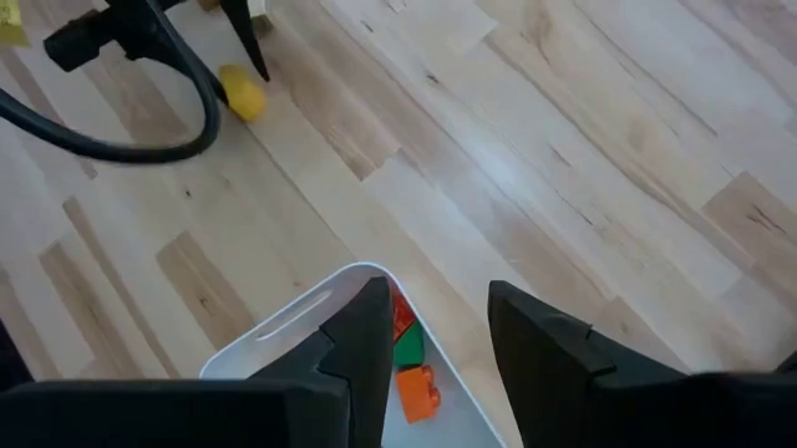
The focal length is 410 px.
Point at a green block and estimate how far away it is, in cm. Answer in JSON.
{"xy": [407, 349], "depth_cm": 27.7}
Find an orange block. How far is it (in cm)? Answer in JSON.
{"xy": [419, 392], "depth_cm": 26.8}
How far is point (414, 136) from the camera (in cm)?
33.6
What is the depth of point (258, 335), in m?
0.252
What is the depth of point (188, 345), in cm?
32.9
